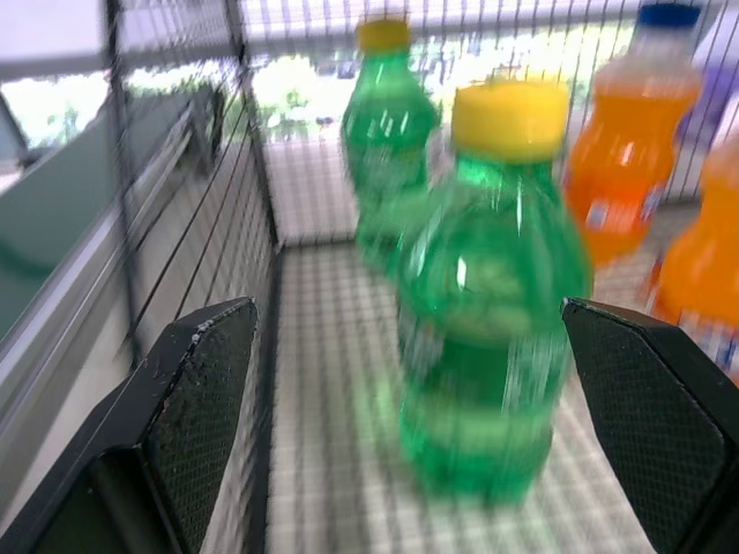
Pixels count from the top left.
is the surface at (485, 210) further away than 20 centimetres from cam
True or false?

False.

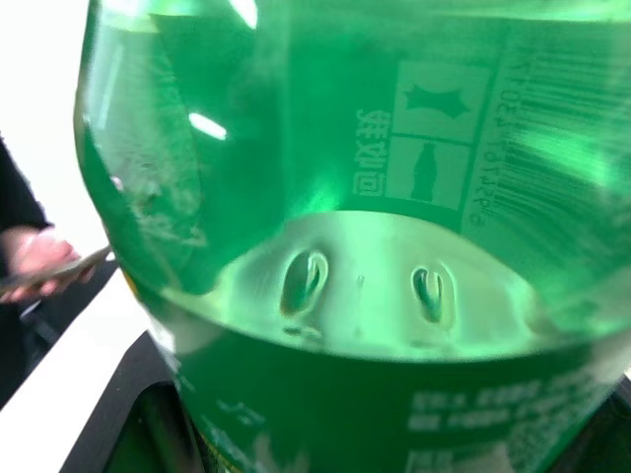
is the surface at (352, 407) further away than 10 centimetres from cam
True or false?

False.

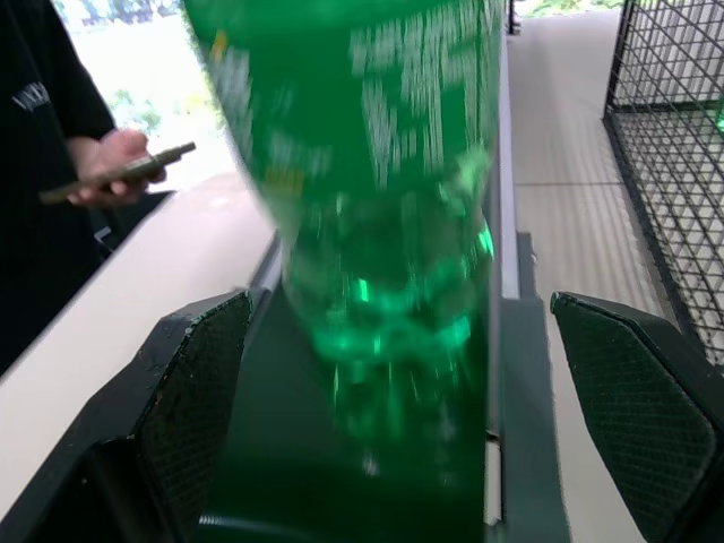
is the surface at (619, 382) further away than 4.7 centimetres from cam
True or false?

True.

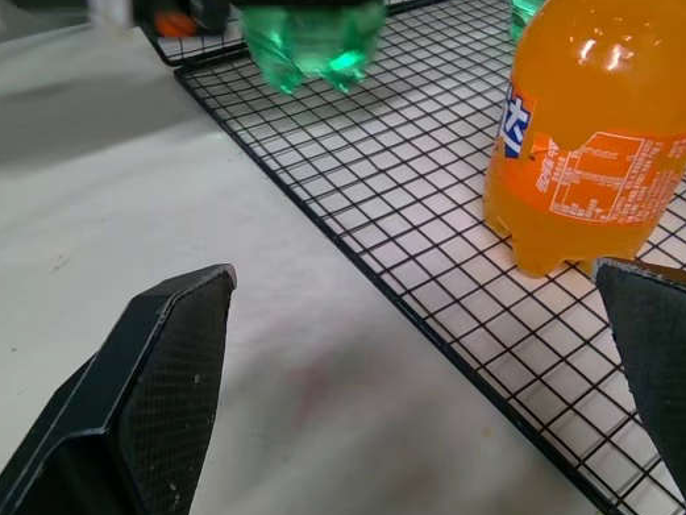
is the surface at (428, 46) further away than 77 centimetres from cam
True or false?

False.

